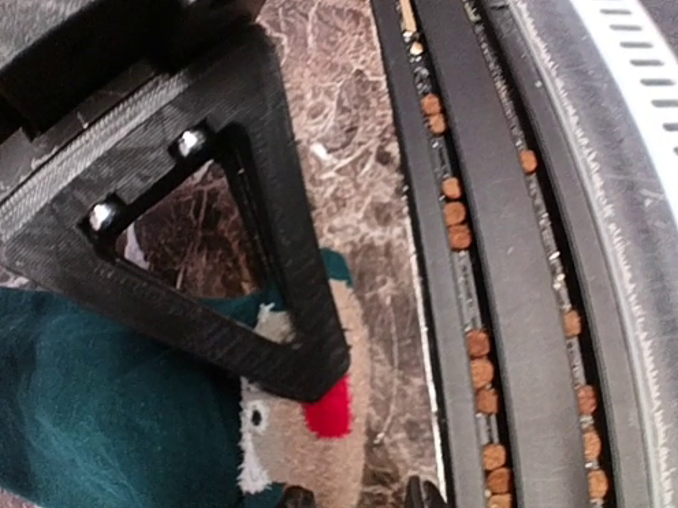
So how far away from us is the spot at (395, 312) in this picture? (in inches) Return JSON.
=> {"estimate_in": 5.3}
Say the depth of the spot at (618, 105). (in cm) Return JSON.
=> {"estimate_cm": 14.6}
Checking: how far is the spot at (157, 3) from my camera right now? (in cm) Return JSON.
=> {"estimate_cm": 6.1}
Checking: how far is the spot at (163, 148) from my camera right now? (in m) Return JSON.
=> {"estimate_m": 0.079}
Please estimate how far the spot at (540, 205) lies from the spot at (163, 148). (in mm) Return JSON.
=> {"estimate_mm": 116}
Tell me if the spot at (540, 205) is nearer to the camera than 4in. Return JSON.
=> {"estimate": false}
